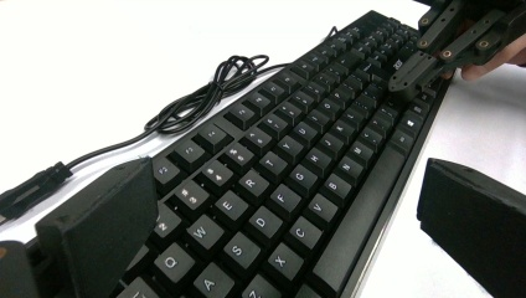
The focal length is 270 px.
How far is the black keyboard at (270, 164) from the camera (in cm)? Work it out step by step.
Physical span: about 13.1 cm
Opposite edges: (193, 129), (388, 218)
Apparent span = sqrt((388 - 193)^2 + (218 - 129)^2) = 214 px
Depth = focal length * physical span / apparent span = 270 * 13.1 / 214 = 16.5 cm
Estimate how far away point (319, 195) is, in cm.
15.5
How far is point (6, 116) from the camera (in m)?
0.18
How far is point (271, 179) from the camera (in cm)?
16.0
